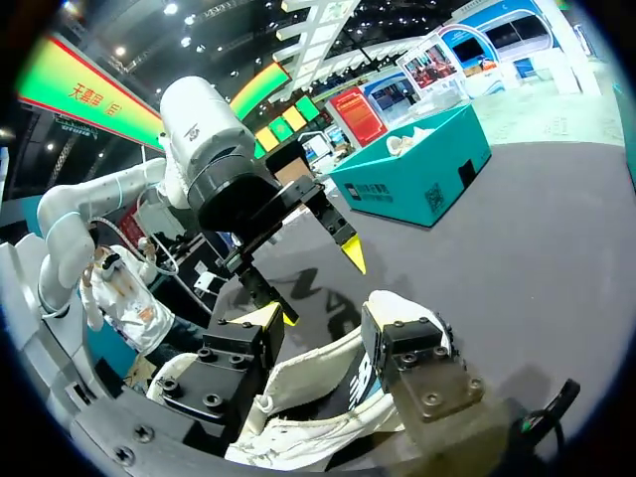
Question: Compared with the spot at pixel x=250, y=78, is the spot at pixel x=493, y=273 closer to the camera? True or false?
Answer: True

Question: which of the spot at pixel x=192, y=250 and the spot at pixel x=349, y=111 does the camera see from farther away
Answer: spot at pixel x=349, y=111

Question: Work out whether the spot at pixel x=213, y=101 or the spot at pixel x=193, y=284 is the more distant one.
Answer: spot at pixel x=193, y=284

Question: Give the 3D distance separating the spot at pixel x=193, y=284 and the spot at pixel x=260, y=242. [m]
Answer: 2.02

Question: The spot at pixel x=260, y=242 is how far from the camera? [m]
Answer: 0.23

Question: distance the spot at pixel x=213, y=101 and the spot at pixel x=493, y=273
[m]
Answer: 0.40

